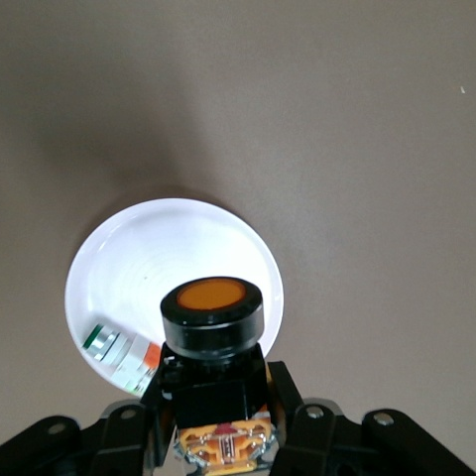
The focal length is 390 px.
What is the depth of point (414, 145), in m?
0.336
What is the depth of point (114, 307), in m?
0.337
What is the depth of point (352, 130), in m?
0.328
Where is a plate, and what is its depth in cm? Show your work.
Pixel: (164, 243)
Opposite edges: (66, 312), (275, 261)
Apparent size = sqrt((275 - 66)^2 + (312 - 261)^2) = 215 px
Actual size: about 18.1 cm
Distance from the camera = focal length * actual size / apparent size = 390 * 18.1 / 215 = 32.8 cm
